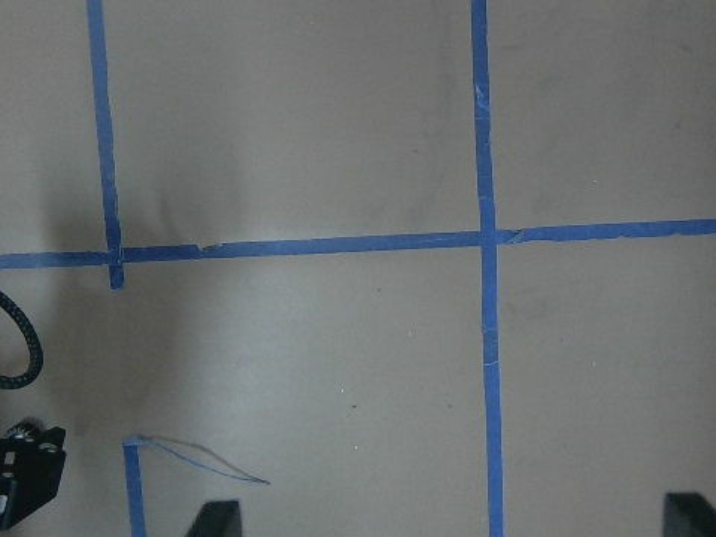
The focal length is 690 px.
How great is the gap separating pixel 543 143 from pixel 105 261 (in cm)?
29.7

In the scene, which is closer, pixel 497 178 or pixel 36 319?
pixel 497 178

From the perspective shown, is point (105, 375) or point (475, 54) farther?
point (105, 375)

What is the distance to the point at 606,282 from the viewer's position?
0.45 m

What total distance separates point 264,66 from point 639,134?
0.24m

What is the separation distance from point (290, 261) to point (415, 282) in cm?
8.4

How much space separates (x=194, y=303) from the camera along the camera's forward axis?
468 mm

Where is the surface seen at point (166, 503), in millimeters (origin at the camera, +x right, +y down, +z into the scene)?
(-132, 162, 487)

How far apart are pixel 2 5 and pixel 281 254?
0.24 metres

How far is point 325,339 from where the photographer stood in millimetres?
465

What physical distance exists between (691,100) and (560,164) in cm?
9.2

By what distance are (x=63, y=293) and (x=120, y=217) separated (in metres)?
0.07

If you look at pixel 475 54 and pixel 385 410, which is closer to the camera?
pixel 475 54

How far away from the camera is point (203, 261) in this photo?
46.4 centimetres

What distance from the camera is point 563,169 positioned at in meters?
0.44

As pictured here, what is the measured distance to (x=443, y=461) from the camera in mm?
471

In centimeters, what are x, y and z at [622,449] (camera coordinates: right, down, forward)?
(17.9, 12.3, 46.3)

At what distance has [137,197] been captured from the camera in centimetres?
46.1

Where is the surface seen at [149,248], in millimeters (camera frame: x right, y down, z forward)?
(-136, -13, 464)

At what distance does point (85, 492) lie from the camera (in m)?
0.49

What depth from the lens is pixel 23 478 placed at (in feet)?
1.24
